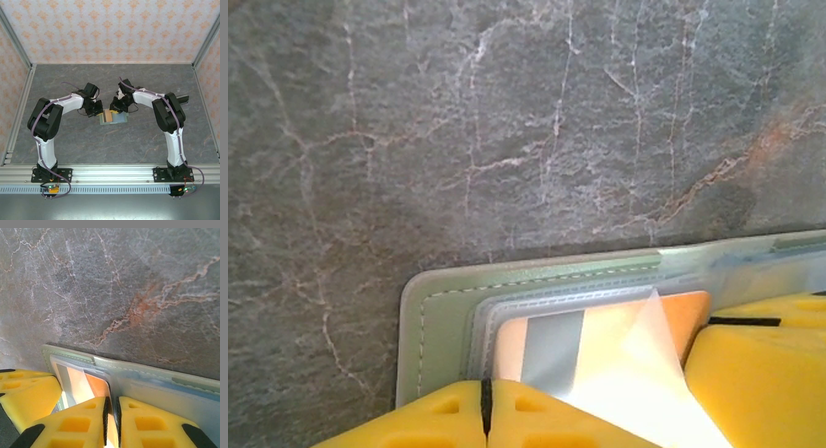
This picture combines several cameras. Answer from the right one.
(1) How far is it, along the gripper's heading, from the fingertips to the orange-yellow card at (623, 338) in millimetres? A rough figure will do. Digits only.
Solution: 16
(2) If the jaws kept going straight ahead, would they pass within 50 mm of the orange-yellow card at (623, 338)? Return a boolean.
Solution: True
